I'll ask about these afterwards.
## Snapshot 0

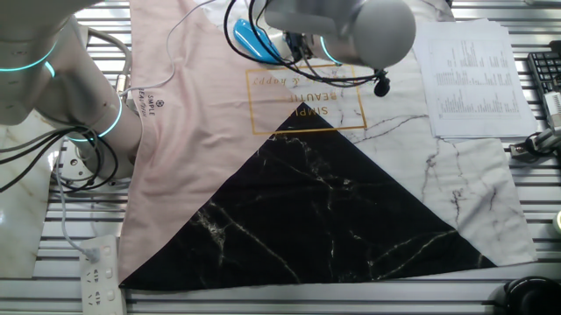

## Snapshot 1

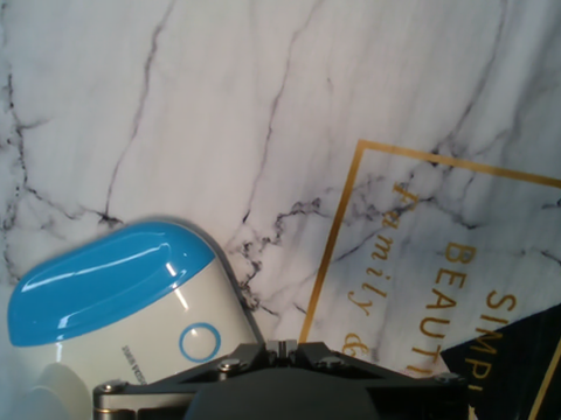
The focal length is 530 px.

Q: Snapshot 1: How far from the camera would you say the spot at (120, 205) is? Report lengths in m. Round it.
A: 0.37 m.
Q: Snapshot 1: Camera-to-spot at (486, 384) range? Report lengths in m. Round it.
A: 0.37 m.
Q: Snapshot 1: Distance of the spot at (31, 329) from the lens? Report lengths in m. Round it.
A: 0.36 m.
